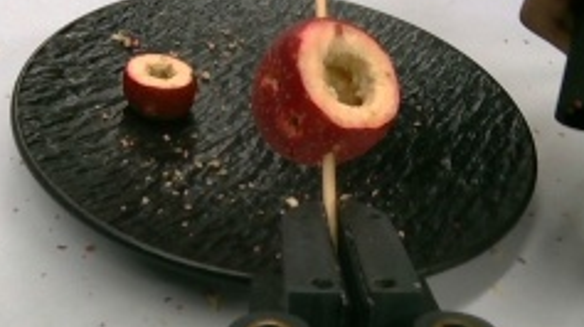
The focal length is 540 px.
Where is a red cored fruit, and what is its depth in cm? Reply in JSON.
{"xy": [324, 99], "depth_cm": 8.7}
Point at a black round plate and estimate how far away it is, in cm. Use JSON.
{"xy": [183, 185], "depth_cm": 18.9}
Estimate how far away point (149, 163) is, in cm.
19.5
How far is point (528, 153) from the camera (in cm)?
21.2
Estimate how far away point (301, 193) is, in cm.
19.7
